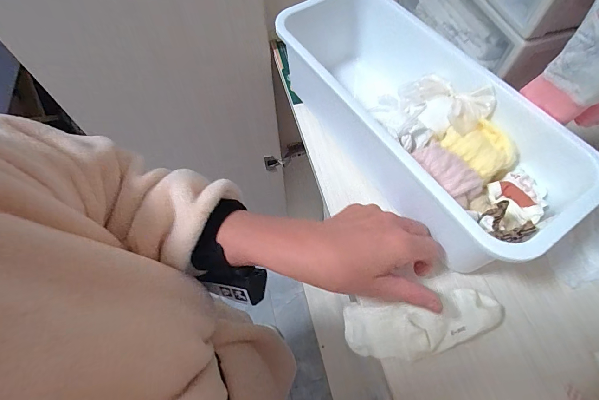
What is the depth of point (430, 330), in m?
0.302
